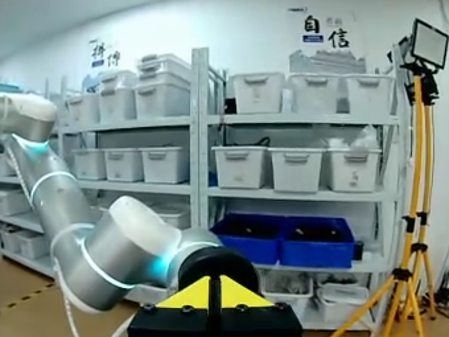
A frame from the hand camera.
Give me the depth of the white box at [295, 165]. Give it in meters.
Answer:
1.396 meters.
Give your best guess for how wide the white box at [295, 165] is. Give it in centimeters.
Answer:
Close to 24.4 centimeters.
